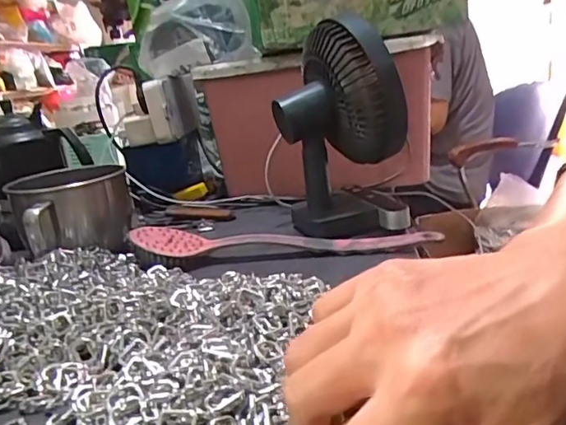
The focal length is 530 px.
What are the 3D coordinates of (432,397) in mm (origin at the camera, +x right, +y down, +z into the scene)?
(49, 60, 173)

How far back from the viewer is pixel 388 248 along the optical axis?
530 mm

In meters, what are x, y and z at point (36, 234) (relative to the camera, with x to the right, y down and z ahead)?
(-0.259, 0.023, 0.556)

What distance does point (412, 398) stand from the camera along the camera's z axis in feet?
0.571

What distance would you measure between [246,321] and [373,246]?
0.669 ft

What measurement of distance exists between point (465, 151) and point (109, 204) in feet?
3.131

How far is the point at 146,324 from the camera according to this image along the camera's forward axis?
393mm

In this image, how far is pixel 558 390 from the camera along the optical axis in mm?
181

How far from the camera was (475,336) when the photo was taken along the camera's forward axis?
18.3cm

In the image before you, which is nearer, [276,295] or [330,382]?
[330,382]

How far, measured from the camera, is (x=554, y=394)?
18.1 centimetres

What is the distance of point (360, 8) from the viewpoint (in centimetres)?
68.1

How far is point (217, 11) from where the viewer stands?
0.712 meters

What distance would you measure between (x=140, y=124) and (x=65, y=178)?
13.0 centimetres

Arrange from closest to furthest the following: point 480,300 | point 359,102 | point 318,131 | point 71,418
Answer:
point 480,300, point 71,418, point 359,102, point 318,131

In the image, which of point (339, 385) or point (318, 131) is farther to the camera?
point (318, 131)

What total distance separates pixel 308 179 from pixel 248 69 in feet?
0.586

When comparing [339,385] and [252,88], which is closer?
[339,385]

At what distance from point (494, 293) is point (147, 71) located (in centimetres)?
67.5

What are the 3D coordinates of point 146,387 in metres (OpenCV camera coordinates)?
(-0.081, 0.104, 0.314)

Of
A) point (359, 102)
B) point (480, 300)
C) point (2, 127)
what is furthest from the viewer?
point (2, 127)

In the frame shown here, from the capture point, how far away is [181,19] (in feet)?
2.363

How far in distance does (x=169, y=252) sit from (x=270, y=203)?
0.230 m
